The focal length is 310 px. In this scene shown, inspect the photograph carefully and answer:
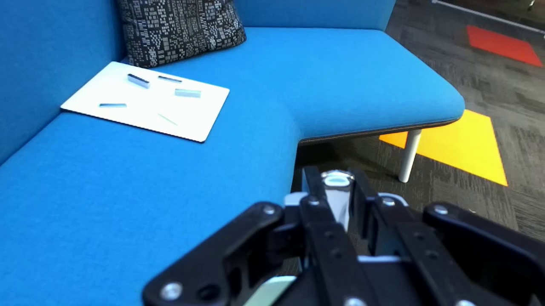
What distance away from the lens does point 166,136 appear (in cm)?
61.9

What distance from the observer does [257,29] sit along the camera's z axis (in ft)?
3.360

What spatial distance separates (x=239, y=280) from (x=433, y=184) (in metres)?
1.357

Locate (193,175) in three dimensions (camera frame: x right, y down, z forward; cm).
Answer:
(-14.8, 4.0, 57.2)

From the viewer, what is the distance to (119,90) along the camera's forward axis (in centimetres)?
67.5

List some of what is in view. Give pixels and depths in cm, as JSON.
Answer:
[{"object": "white board", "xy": [148, 114], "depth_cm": 64.0}, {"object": "blue sofa", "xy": [239, 170], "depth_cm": 59.9}, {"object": "patterned pillow", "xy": [182, 29], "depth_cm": 77.8}]

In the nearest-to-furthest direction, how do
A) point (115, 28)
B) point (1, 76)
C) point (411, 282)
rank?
point (411, 282)
point (1, 76)
point (115, 28)

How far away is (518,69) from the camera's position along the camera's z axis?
233.5 cm

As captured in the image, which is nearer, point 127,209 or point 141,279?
point 141,279

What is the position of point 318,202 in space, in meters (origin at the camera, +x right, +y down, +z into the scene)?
(0.017, 0.020, 0.126)

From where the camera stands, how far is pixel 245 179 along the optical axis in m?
0.592

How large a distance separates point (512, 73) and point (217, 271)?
2.846 meters

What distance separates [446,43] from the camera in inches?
97.39

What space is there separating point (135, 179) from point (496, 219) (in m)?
1.301

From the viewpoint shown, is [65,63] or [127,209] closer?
[127,209]

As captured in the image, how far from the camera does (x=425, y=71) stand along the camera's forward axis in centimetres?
103.7

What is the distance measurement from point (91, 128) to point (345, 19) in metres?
0.931

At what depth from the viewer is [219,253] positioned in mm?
96
